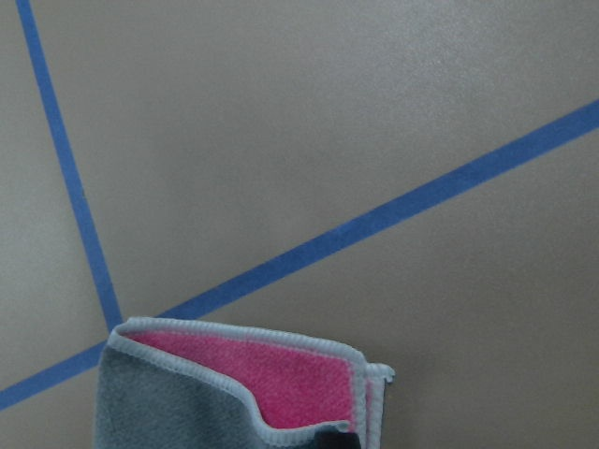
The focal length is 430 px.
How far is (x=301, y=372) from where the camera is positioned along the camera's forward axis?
0.17m

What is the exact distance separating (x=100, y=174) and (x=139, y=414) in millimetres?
129

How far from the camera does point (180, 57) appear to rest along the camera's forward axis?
23.4 cm

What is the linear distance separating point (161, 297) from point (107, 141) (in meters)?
0.10

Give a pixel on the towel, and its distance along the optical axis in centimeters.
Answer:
(169, 403), 18.6 centimeters

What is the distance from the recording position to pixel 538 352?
161mm

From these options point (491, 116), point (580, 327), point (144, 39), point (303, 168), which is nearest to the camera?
point (580, 327)

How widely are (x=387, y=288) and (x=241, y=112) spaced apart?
0.11 m

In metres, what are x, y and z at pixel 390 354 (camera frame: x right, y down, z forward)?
(0.037, 0.054, 0.177)

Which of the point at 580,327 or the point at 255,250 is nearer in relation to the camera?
the point at 580,327

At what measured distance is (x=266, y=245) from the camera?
0.20 m

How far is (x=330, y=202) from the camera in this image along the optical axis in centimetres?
19.5

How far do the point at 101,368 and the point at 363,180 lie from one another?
145mm

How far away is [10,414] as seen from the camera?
0.774 feet

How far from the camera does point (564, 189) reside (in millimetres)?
166

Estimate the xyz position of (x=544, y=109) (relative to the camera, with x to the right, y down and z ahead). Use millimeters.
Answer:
(98, -45, 172)

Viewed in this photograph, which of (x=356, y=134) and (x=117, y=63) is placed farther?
(x=117, y=63)

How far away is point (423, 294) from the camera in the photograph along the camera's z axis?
176mm
